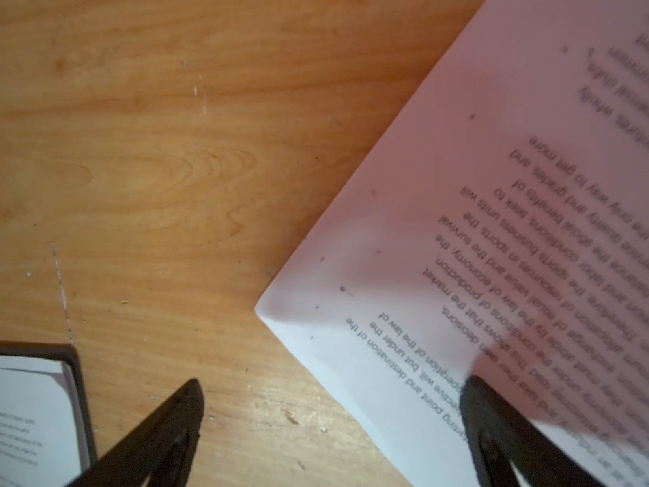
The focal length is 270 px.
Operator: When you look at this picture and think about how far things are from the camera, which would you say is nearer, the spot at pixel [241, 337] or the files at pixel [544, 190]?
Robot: files at pixel [544, 190]
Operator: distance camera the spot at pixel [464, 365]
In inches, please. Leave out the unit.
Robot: 3.8
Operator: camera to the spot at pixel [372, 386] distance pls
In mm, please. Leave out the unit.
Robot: 108
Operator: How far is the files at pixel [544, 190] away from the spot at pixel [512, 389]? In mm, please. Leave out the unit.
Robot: 63
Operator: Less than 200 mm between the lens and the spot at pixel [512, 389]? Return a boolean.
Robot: true
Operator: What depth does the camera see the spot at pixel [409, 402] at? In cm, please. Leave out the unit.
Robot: 10.4
